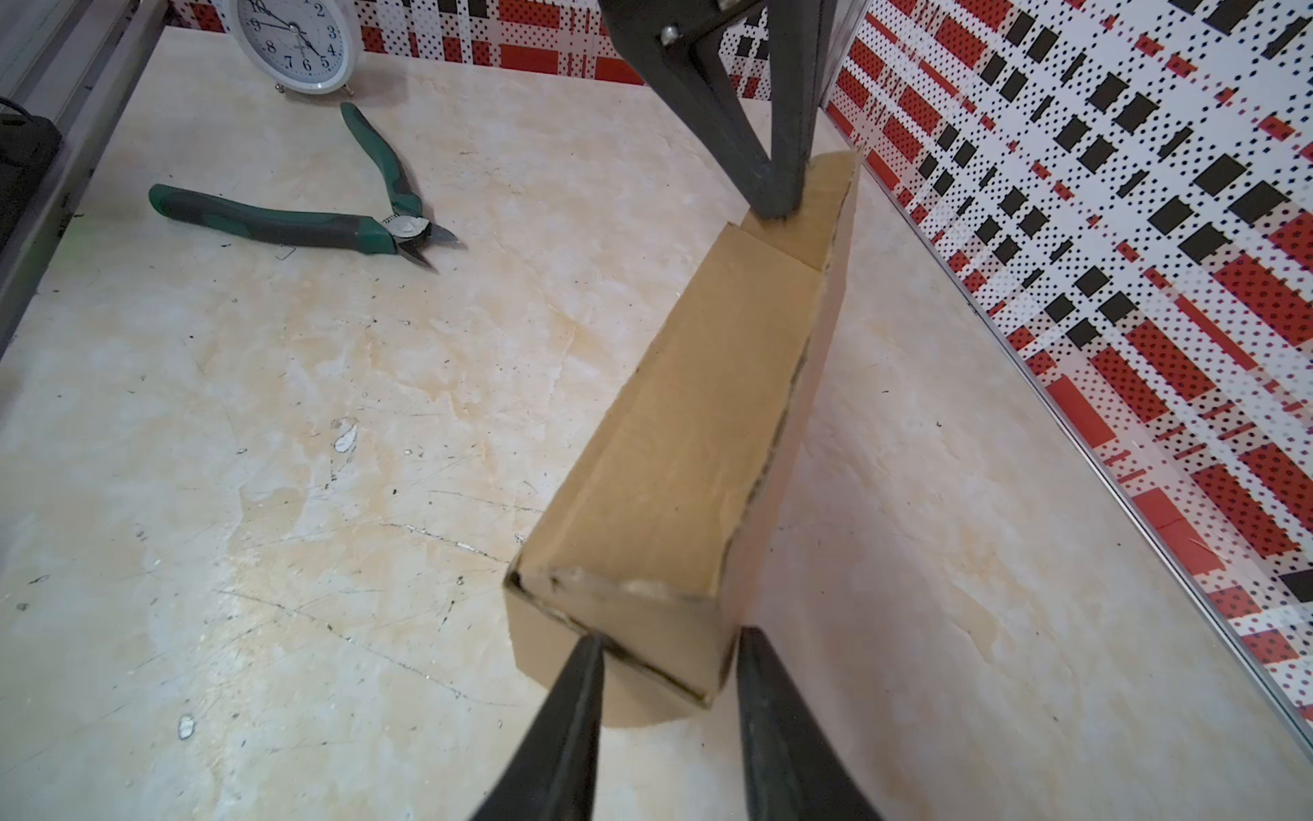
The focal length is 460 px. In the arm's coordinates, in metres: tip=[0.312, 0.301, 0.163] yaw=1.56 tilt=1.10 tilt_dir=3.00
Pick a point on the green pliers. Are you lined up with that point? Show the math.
Green pliers: pixel (403, 232)
Going straight down, the gripper lands at: (646, 671)
Gap right in the picture ≈ -0.151 m
Gap up in the picture ≈ 0.266 m
Picture right, in the arm's axes = (cos(yaw), sin(yaw)) = (cos(1.56), sin(1.56)) = (0.011, 1.000)
Picture up, in the arm's axes = (-sin(yaw), cos(yaw)) = (-1.000, 0.011)
Move = gap right × picture right + gap up × picture up = -0.151 × (0.011, 1.000) + 0.266 × (-1.000, 0.011) = (-0.268, -0.148) m
New position = tip + move = (0.312, 0.301) + (-0.268, -0.148) = (0.044, 0.153) m
Length of the move = √((-0.268)² + (-0.148)²) = 0.306 m
Lined up (within 0.02 m)? 0.306 ≥ 0.02, so no
